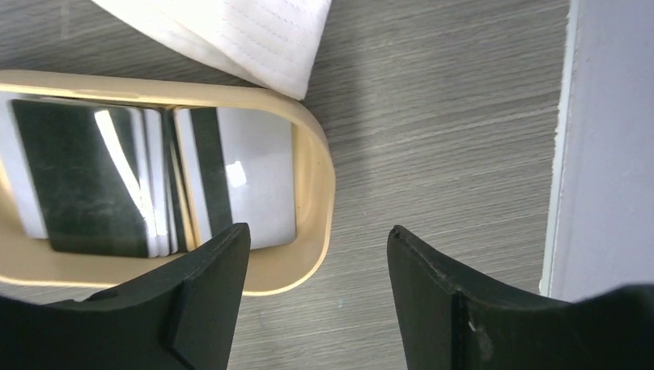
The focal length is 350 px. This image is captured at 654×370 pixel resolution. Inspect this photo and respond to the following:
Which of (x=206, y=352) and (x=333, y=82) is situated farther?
(x=333, y=82)

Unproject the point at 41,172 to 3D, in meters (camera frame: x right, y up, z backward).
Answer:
(-0.142, 0.006, -0.171)

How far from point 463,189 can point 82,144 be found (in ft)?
0.674

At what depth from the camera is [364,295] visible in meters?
0.243

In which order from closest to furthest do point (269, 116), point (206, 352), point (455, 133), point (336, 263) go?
point (206, 352)
point (269, 116)
point (455, 133)
point (336, 263)

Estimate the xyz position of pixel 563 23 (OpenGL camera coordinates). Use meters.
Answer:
(0.116, 0.079, -0.172)

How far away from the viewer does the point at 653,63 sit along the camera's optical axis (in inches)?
7.02

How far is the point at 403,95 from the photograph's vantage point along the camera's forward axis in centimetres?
18.4

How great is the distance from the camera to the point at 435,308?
8.5cm

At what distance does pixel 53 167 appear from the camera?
17.1 centimetres

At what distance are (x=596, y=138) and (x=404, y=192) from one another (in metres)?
0.109

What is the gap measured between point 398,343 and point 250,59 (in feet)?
0.744

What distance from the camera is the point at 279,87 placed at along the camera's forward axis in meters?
0.156

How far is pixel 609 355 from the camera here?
0.127 feet

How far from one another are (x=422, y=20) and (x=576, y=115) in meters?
0.102

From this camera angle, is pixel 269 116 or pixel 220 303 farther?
pixel 269 116

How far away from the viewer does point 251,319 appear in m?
0.249

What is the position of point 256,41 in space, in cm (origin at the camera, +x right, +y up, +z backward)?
(-3.1, 6.3, -15.4)

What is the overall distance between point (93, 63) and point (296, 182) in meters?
0.117

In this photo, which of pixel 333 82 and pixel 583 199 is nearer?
pixel 333 82

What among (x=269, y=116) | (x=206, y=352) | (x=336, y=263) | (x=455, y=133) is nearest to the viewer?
(x=206, y=352)

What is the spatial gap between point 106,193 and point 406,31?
0.172m

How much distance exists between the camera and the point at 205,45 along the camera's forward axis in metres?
0.164
